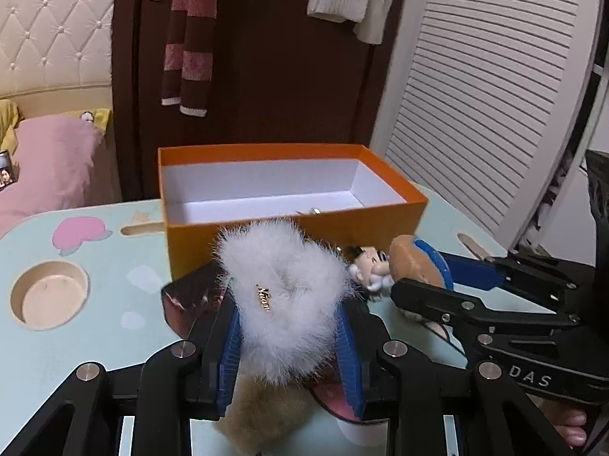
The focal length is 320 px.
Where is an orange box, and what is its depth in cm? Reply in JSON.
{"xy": [213, 189], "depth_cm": 34.2}
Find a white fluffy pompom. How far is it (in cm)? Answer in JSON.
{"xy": [288, 341], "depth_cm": 9.8}
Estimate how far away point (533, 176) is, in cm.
49.9
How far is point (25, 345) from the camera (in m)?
0.159
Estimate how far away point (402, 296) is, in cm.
16.7
